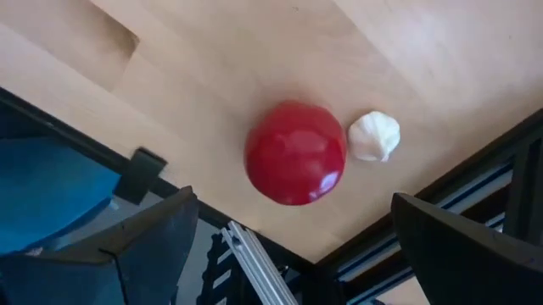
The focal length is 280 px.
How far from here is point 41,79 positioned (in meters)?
0.186

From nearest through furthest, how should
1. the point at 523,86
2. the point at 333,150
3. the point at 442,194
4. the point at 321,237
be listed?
1. the point at 333,150
2. the point at 523,86
3. the point at 442,194
4. the point at 321,237

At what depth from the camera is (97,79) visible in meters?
0.186

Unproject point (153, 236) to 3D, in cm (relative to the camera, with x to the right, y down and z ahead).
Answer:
(-3.1, 2.2, 7.2)

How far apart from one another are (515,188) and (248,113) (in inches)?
7.89

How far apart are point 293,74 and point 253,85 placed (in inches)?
1.14

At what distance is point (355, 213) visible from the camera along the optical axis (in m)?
0.256

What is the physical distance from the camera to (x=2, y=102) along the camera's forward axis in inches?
7.62

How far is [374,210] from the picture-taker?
25.5 cm

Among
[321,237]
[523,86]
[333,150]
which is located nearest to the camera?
[333,150]

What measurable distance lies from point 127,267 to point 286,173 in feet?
0.360

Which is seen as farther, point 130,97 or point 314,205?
point 314,205

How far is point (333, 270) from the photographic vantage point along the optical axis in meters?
0.279

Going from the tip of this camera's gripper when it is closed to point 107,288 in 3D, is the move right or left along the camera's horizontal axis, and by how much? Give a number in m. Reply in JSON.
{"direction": "left", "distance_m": 0.044}

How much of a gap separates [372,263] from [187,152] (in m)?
0.205

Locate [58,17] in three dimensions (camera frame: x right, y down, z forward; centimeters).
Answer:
(-13.0, -8.4, 16.6)

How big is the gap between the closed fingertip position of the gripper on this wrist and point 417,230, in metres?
0.043

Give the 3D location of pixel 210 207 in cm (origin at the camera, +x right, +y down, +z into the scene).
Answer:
(-5.6, 4.9, 25.2)

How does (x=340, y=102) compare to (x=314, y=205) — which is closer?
(x=340, y=102)

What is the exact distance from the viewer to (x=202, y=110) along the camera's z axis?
7.87 inches

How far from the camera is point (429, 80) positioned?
19.0cm

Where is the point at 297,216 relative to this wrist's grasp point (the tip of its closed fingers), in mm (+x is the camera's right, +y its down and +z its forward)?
(13, 40, 149)

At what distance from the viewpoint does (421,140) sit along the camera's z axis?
215 mm

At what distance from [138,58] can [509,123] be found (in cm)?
27.3

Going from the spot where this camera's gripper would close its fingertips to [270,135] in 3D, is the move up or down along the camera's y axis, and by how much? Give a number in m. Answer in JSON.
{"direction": "up", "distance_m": 0.029}

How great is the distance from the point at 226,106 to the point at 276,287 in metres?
0.164
